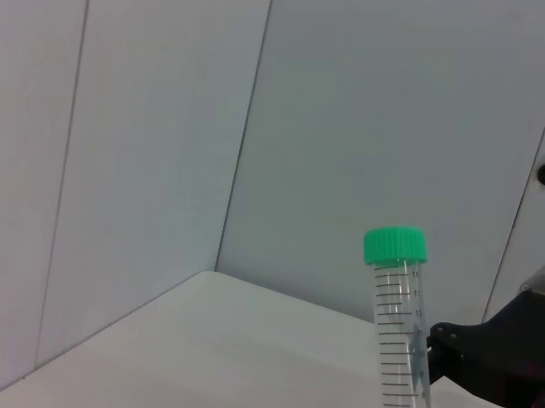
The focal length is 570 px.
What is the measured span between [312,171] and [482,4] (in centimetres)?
30.0

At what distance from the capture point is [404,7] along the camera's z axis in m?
0.731

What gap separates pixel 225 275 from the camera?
0.848 metres

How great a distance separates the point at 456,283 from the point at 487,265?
46mm

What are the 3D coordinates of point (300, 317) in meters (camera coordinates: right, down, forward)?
(0.037, 0.152, 0.763)

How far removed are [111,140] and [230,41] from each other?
0.242m

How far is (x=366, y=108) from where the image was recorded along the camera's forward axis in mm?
767

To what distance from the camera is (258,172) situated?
2.721ft

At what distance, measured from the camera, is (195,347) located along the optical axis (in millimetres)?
617

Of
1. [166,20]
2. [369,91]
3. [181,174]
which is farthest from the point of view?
[369,91]

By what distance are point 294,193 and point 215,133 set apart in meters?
0.161

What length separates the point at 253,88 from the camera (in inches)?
31.79

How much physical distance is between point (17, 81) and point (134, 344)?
0.311m

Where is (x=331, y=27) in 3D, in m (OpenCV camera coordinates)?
(0.079, -0.236, 0.763)

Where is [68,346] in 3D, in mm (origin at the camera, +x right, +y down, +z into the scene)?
(-196, 137, 551)

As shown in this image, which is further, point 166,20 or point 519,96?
point 519,96

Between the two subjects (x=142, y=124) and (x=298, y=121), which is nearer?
(x=142, y=124)

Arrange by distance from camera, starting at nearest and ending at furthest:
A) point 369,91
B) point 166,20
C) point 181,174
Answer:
point 166,20, point 181,174, point 369,91

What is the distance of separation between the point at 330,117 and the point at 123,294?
1.194 feet

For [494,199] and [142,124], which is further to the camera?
[494,199]

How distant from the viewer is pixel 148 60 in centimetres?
52.6

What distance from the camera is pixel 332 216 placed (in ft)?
2.648

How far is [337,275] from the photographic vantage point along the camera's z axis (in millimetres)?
820
